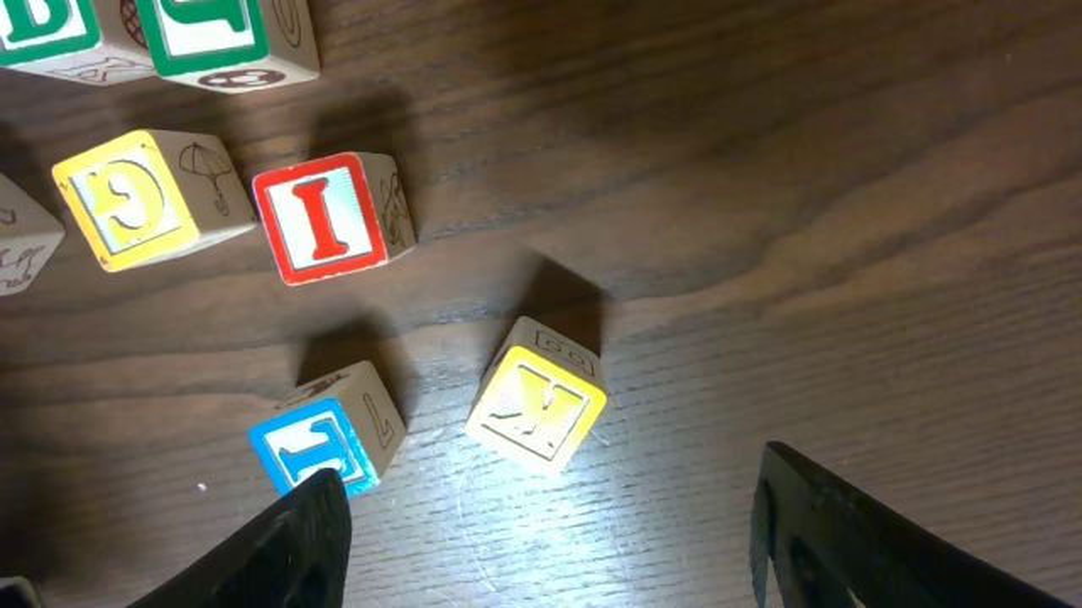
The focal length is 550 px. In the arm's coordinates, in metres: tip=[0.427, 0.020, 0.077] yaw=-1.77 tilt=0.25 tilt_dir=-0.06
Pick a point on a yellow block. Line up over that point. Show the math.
Yellow block: at (538, 406)
Going straight down, the gripper lands at: (543, 392)
Error right in the image ~ -0.001 m
Error up in the image ~ -0.004 m
Image right, in the arm's axes = (cos(yaw), sin(yaw)) = (cos(-1.77), sin(-1.77)) = (-0.198, -0.980)
Image up, in the arm's axes = (-sin(yaw), cos(yaw)) = (0.980, -0.198)
Move = error right * image right + error up * image up = -0.001 * (-0.198, -0.980) + (-0.004) * (0.980, -0.198) = (-0.004, 0.002) m
Target = tip + move = (0.427, 0.020) + (-0.004, 0.002) = (0.423, 0.022) m
Length of the move = sqrt((-0.004)**2 + 0.002**2) = 0.004 m
Lined up to begin with (within 0.02 m)? 0.004 < 0.02, so yes
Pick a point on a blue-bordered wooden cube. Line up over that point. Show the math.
Blue-bordered wooden cube: at (335, 429)
Going straight down, the gripper lands at: (543, 392)
Error right in the image ~ -0.059 m
Error up in the image ~ -0.013 m
Image right, in the arm's axes = (cos(yaw), sin(yaw)) = (cos(-1.77), sin(-1.77)) = (-0.198, -0.980)
Image up, in the arm's axes = (-sin(yaw), cos(yaw)) = (0.980, -0.198)
Move = error right * image right + error up * image up = -0.059 * (-0.198, -0.980) + (-0.013) * (0.980, -0.198) = (-0.001, 0.060) m
Target = tip + move = (0.427, 0.020) + (-0.001, 0.060) = (0.426, 0.080) m
Length of the move = sqrt((-0.001)**2 + 0.060**2) = 0.060 m
Lined up to begin with (within 0.02 m)? 0.060 >= 0.02, so no
